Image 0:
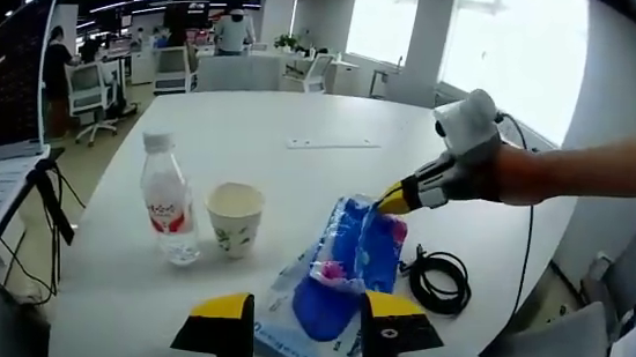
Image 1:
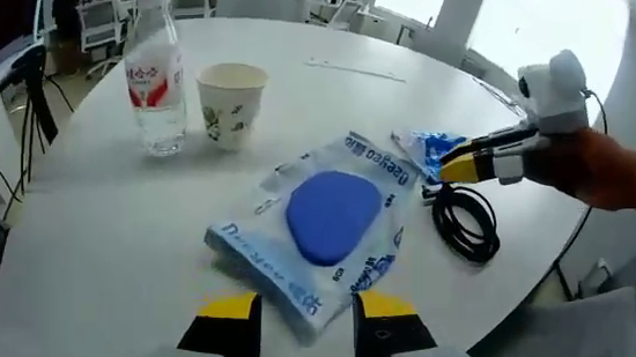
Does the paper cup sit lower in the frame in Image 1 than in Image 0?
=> no
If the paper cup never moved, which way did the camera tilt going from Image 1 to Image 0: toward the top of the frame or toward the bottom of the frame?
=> toward the top of the frame
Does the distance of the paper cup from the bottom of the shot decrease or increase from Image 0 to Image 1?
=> increase
